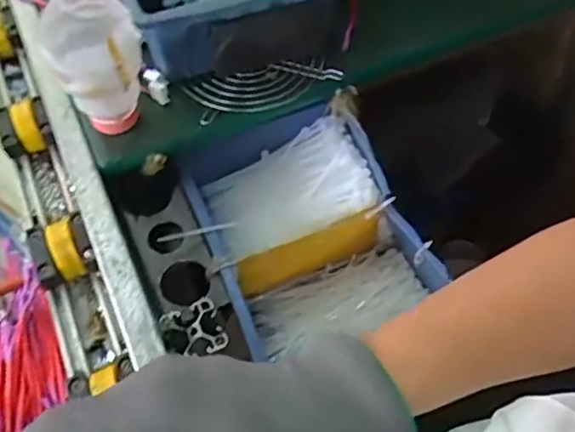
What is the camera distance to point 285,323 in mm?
494

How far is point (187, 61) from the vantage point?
495 mm

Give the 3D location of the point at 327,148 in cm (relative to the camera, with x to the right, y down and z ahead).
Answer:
(3.6, -6.2, 52.9)

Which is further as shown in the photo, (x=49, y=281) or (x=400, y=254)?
(x=400, y=254)

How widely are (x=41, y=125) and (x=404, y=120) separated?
21.13 inches

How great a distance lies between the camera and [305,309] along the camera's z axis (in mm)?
495

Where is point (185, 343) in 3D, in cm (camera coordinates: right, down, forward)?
(-7.3, 9.1, 41.5)

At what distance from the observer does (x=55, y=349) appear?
441 millimetres

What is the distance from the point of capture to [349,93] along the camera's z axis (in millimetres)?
517

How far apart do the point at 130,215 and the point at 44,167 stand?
0.387ft

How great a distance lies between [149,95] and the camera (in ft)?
1.648

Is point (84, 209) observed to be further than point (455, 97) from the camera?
No

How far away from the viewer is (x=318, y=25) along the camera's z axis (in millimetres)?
499

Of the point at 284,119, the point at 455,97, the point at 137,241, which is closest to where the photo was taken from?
the point at 137,241

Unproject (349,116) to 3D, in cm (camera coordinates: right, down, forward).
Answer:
(5.6, -9.0, 53.0)

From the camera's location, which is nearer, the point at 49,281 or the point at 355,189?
the point at 49,281

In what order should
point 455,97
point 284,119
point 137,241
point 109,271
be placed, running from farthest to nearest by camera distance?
1. point 455,97
2. point 284,119
3. point 137,241
4. point 109,271

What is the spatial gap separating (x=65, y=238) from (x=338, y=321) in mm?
227

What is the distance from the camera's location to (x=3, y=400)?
41.9 cm

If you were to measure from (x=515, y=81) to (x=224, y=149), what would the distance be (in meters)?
0.510

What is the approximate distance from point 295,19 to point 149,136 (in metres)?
0.159

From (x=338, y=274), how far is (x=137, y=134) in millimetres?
211

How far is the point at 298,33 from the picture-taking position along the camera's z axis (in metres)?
0.514
